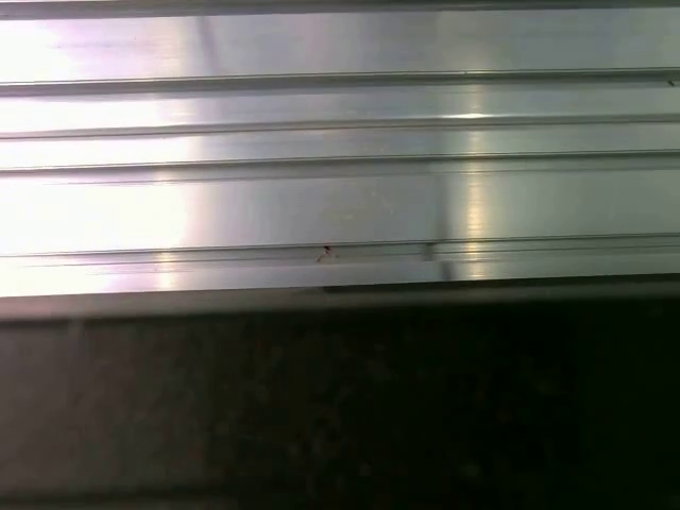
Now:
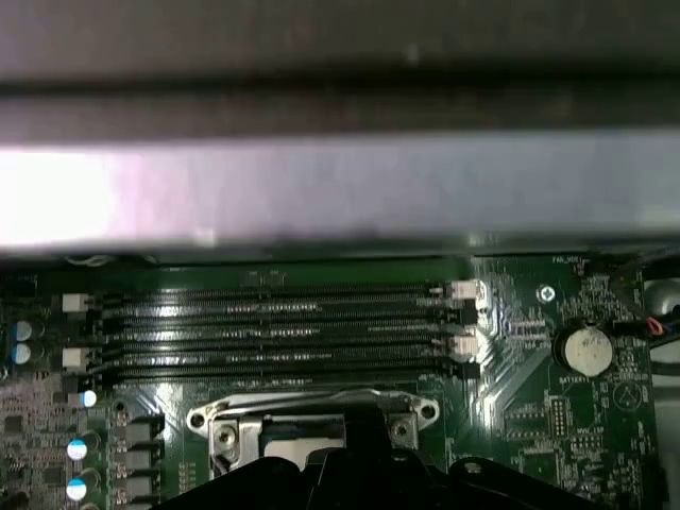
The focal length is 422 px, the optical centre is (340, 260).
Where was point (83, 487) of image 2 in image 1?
out of view
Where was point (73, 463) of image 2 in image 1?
out of view
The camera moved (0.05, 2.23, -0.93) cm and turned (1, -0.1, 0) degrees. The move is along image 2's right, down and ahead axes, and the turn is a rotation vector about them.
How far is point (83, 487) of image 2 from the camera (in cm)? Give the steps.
Same point in image 1: out of view, so can't triangulate
Depth ≈ 16.0 cm
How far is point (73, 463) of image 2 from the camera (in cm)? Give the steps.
Same point in image 1: out of view, so can't triangulate
Depth ≈ 16.7 cm
